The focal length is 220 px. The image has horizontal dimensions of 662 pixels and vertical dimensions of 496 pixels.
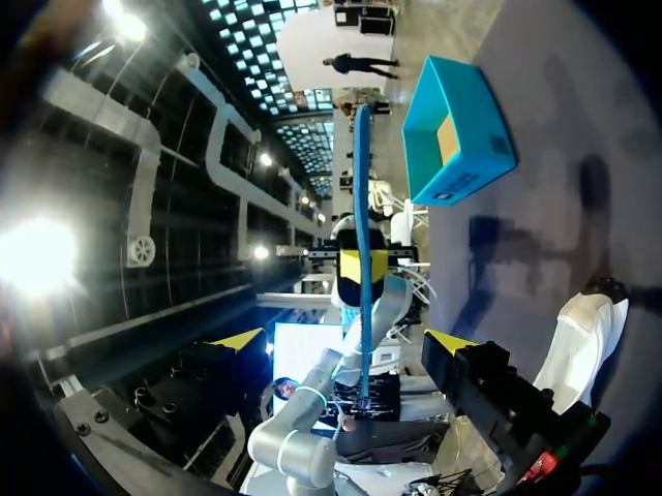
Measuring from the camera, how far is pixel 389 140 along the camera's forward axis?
14.884 ft

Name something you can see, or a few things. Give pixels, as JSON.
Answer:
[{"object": "insole", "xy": [362, 207]}]

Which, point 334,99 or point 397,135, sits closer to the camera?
point 397,135

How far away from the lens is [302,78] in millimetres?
4330

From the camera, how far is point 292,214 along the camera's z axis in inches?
287.57

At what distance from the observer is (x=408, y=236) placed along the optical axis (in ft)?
5.603

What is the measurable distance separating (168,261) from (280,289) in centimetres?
378.2

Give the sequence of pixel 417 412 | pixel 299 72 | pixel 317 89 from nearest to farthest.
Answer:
pixel 417 412, pixel 299 72, pixel 317 89

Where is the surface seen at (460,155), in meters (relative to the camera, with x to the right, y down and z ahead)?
(0.203, -0.175, 0.318)

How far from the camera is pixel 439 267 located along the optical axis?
787 mm

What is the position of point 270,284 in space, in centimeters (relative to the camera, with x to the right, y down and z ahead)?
(-245.8, 99.8, 677.0)

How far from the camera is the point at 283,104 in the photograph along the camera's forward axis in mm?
5607

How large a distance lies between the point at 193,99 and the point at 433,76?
5.628 metres

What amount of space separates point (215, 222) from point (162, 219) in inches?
64.84

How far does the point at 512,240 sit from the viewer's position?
0.353 metres

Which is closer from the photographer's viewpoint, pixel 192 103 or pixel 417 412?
pixel 417 412

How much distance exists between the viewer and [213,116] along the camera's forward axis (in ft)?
12.924

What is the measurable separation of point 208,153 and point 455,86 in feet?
18.679
